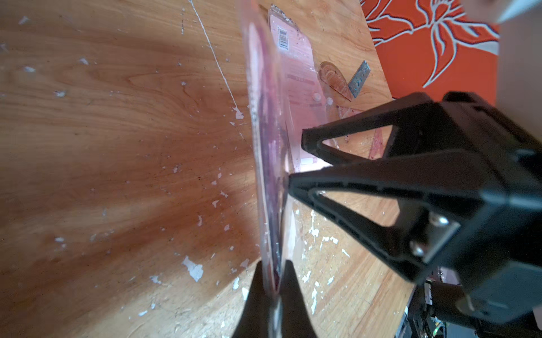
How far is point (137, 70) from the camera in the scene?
0.152 m

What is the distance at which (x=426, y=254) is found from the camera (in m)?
0.089

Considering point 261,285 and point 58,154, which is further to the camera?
point 58,154

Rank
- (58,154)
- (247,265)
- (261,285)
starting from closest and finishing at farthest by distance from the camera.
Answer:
(261,285) < (58,154) < (247,265)

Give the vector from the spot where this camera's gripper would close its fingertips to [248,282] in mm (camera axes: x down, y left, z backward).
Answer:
(49, 23, -74)

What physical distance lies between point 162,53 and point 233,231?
161mm

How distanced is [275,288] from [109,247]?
4.44 inches

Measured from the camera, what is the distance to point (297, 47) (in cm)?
29.1

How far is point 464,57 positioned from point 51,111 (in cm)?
76.5

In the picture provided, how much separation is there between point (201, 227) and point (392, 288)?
0.345 m

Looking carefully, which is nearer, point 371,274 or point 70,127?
point 70,127

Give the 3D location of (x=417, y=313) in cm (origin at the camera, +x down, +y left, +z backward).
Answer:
(25.3, -25.9, -34.1)

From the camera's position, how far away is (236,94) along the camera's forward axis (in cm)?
20.9

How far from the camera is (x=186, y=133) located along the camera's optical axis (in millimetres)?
165

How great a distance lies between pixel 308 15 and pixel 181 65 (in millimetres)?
295

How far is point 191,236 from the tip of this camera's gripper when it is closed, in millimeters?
85

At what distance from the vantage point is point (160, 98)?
15.9 centimetres

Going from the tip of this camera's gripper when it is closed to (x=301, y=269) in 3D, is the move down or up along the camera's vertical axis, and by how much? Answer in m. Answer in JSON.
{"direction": "down", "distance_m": 0.059}

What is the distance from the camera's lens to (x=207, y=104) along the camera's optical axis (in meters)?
0.183

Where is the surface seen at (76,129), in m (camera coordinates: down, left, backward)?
(-0.021, 0.127, -0.122)

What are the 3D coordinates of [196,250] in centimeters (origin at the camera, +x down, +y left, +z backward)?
(6.4, 6.1, -14.9)

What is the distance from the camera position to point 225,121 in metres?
0.192

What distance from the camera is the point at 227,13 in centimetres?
22.7

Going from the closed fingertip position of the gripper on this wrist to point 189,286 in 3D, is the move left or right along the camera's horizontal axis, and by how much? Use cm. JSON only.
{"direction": "left", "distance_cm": 6.3}

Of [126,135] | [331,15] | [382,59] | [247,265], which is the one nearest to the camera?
[126,135]

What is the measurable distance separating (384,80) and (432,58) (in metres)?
0.129

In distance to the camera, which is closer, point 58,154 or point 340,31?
point 58,154
